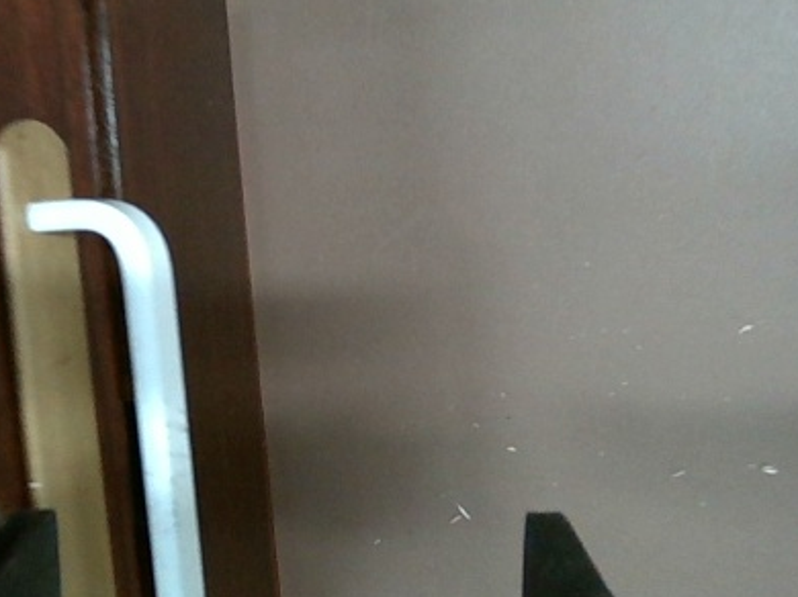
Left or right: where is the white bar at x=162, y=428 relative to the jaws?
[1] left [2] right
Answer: [1]
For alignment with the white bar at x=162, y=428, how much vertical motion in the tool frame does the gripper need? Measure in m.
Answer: 0.019 meters up
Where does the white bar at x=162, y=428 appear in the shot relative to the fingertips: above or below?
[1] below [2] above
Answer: [2]
